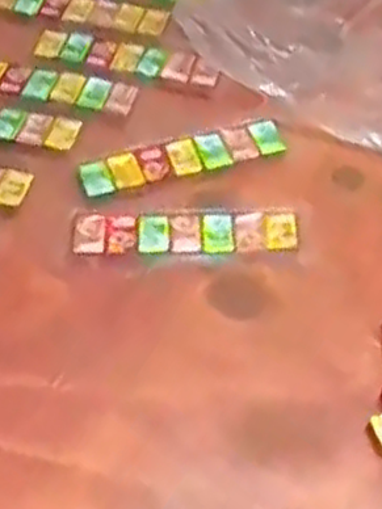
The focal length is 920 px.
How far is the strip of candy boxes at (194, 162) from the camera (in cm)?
52.3
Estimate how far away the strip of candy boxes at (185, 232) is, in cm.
49.0
